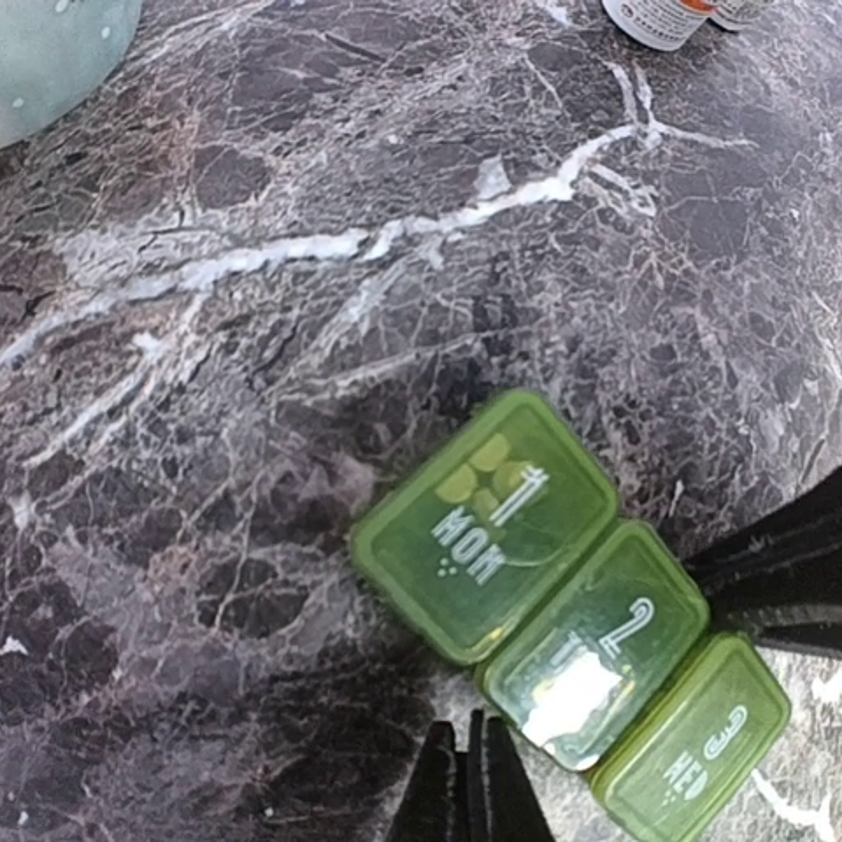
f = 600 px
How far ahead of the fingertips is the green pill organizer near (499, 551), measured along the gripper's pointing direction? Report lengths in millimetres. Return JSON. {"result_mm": 11}
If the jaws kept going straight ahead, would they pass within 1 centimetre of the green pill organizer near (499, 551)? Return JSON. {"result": false}
